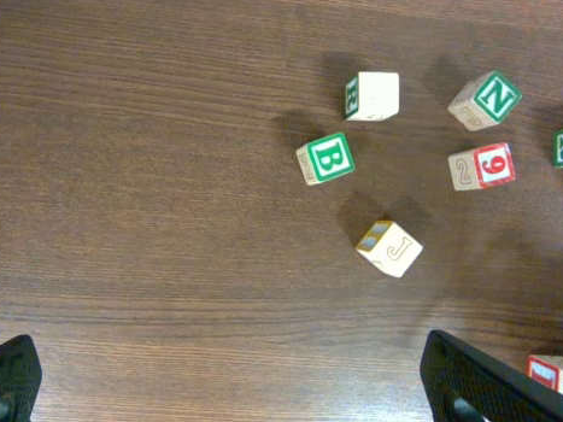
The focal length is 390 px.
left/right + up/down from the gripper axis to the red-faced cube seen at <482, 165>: Right 18.9 centimetres and down 2.3 centimetres.
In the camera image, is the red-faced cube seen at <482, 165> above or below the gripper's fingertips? Above.
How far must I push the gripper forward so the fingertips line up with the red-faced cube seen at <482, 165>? Approx. 21.1 centimetres.
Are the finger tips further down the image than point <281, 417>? No.
